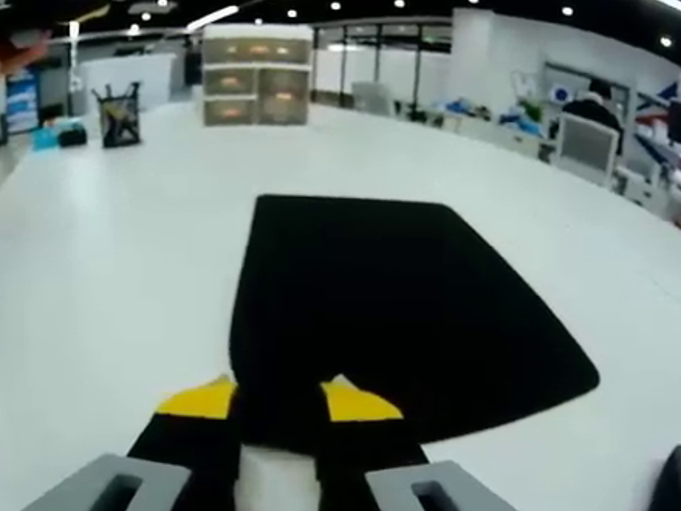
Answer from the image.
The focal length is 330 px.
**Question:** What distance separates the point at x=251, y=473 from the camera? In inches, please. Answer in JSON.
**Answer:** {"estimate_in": 3.7}

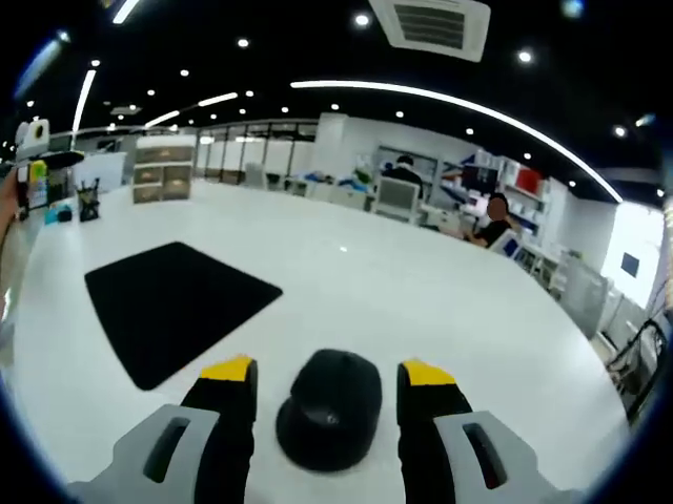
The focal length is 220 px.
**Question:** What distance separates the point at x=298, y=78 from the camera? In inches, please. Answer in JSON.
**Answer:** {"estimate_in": 123.4}

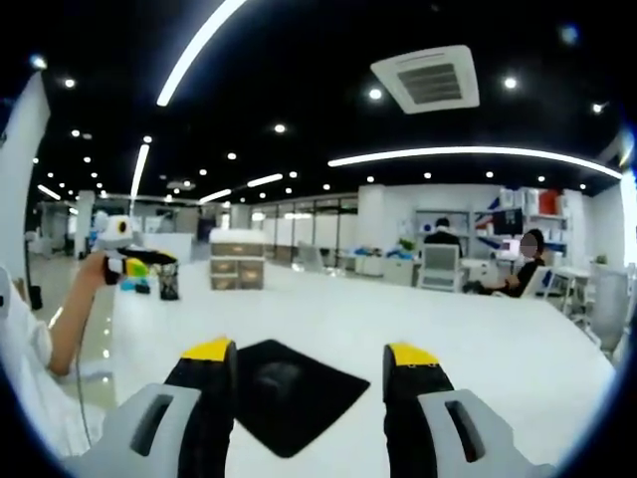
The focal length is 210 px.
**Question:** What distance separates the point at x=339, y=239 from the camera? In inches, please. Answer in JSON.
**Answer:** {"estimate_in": 230.9}

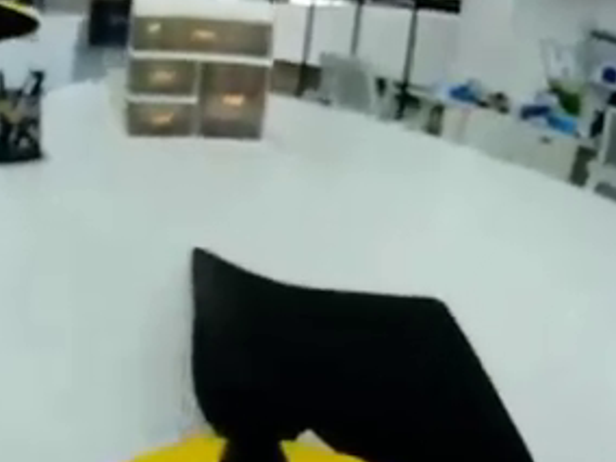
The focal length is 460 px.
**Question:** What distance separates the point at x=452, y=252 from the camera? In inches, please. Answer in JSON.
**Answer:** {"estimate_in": 17.7}

